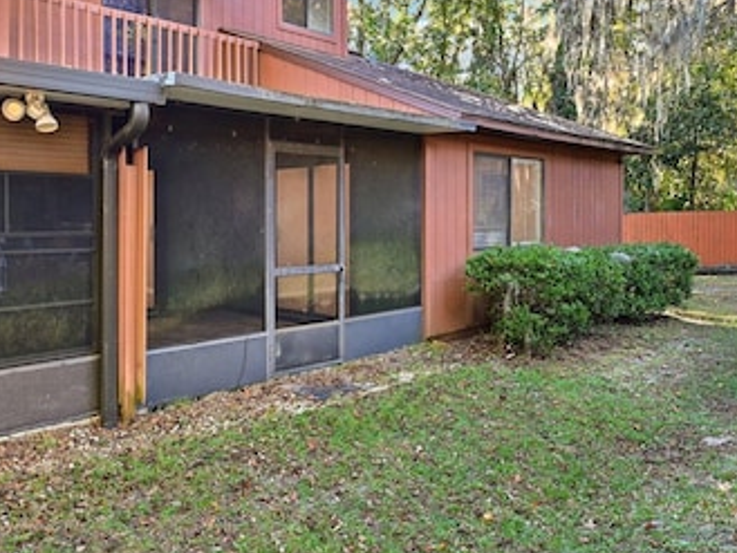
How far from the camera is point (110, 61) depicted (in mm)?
7775

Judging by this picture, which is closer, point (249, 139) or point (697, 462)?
point (697, 462)

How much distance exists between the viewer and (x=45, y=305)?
182 inches

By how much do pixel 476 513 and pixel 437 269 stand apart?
4472mm

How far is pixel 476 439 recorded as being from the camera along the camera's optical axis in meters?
4.82

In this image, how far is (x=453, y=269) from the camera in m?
8.29

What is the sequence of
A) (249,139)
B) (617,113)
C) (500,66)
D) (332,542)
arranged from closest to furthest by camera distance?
(332,542) < (249,139) < (617,113) < (500,66)

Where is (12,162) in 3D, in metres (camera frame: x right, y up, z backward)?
(-2.36, 0.76, -4.37)

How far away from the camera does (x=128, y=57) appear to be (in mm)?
7922

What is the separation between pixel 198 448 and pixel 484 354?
3.68m

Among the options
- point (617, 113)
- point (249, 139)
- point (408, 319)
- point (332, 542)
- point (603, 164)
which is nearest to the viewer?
point (332, 542)

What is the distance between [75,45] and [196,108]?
2.83 meters

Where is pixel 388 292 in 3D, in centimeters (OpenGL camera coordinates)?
(18, -15, -750)

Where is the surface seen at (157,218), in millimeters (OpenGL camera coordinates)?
(-1608, 445, -5171)

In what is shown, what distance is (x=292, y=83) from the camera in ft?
29.5

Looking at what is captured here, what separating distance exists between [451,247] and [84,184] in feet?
15.0

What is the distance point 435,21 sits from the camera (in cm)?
2089

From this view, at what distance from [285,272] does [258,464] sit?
2346 mm

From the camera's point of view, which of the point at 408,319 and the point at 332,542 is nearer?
the point at 332,542

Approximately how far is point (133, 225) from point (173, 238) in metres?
0.48

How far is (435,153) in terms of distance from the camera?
792 centimetres

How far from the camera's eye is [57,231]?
4.63 metres

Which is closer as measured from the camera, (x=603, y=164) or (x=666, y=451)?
(x=666, y=451)
